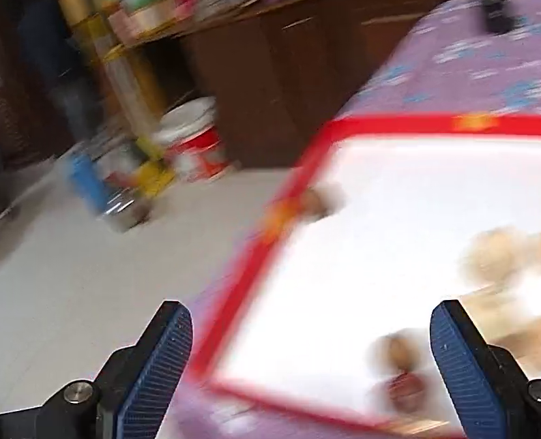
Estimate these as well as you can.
What depth would a depth sensor at the camera report for the point at (82, 187)? -> ~6.7 ft
Range to the point at (112, 116)? -> ~7.4 ft
From the camera's point of view, which is nearer: the point at (301, 220) or the point at (16, 236)? -> The point at (301, 220)
Which one is farther, camera-wise: the point at (281, 406) or the point at (291, 73)? -> The point at (291, 73)
The point at (112, 337) is how far from the camera? -> ~4.6 ft
need distance the point at (112, 116) to the point at (82, 187) -> ~1.5 ft
